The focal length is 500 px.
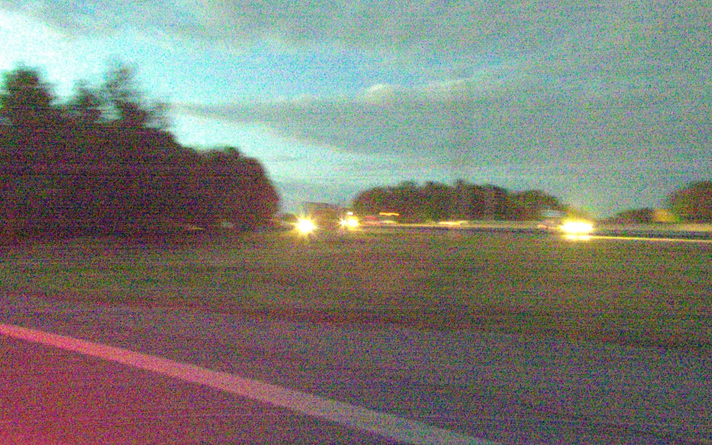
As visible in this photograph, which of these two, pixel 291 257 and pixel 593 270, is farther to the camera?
pixel 291 257

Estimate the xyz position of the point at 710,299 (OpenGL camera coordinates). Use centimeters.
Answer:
(501, -106, -768)

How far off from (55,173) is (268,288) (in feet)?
49.7

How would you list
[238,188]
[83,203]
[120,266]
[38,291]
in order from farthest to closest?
[238,188]
[83,203]
[120,266]
[38,291]

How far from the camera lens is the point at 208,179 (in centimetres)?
2960

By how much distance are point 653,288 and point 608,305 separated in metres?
1.92

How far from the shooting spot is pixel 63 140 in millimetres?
22670

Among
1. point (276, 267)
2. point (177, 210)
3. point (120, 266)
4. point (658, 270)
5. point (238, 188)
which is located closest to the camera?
point (658, 270)

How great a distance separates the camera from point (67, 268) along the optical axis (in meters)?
14.8

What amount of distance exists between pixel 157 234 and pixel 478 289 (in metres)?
16.7

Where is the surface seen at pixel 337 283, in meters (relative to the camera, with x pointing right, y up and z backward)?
(-0.42, -1.29, -10.93)

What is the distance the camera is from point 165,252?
1980 centimetres

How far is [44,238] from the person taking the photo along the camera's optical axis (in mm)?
17701

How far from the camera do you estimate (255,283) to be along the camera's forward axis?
10914 mm

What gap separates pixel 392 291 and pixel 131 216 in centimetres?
1598

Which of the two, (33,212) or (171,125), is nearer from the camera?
(33,212)

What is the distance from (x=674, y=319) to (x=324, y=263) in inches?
384

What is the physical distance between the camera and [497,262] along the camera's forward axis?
14.7m

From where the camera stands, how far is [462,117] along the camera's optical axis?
30.3 metres

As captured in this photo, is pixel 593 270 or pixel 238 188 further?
pixel 238 188

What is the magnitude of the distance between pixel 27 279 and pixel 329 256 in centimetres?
886

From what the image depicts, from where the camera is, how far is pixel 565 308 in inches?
279

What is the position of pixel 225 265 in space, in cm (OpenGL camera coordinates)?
(-377, -122, -1403)
